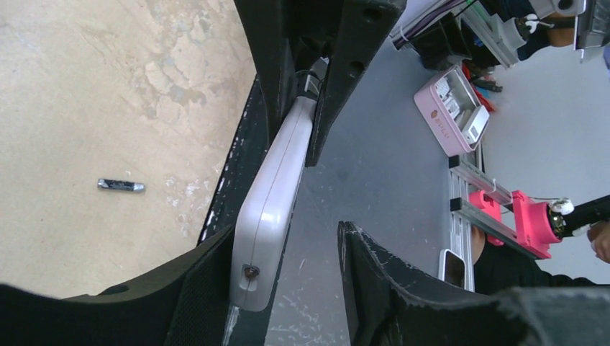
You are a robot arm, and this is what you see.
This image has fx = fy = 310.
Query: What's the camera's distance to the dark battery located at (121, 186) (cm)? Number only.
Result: 32.2
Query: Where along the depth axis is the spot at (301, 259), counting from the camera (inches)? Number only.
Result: 16.9
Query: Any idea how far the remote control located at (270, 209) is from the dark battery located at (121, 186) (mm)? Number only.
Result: 285
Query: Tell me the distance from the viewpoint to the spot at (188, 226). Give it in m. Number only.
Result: 0.359
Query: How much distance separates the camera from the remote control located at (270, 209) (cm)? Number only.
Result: 10.4
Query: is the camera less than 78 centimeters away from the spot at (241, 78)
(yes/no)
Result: yes
